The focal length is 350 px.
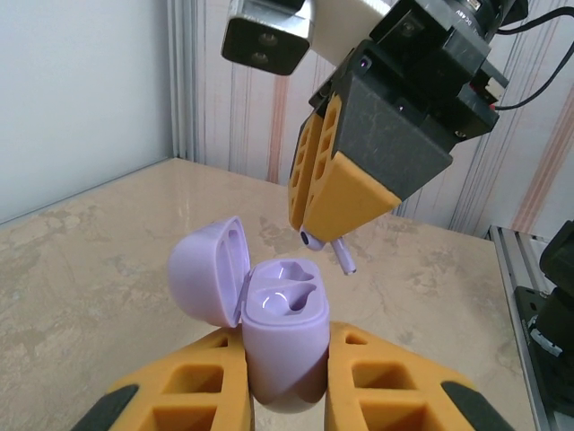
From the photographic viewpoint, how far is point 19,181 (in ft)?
2.028

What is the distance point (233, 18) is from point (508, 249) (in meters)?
0.632

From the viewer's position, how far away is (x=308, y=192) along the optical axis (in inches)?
6.99

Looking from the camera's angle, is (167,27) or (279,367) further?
(167,27)

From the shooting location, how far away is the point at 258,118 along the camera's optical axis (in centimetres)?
79.9

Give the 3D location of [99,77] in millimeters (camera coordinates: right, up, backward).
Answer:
(-373, 274, -702)

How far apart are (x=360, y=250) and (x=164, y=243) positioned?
0.302 meters

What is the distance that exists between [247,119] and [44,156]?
0.413 m

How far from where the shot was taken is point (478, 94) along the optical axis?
15.1 cm

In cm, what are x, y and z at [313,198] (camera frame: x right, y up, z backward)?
(1.3, 0.6, -15.4)

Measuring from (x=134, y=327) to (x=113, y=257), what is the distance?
5.59 inches

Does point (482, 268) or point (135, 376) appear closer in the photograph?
point (135, 376)

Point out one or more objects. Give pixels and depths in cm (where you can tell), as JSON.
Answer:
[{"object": "purple earbud", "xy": [346, 259]}, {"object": "upright purple charging case", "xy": [282, 337], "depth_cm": 7.1}]

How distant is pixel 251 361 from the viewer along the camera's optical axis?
7.5cm

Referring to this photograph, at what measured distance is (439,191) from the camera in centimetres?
70.1

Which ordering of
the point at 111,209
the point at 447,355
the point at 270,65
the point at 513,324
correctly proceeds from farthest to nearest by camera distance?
the point at 111,209
the point at 513,324
the point at 447,355
the point at 270,65

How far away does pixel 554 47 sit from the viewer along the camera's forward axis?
550 mm

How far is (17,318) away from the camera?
1.217ft
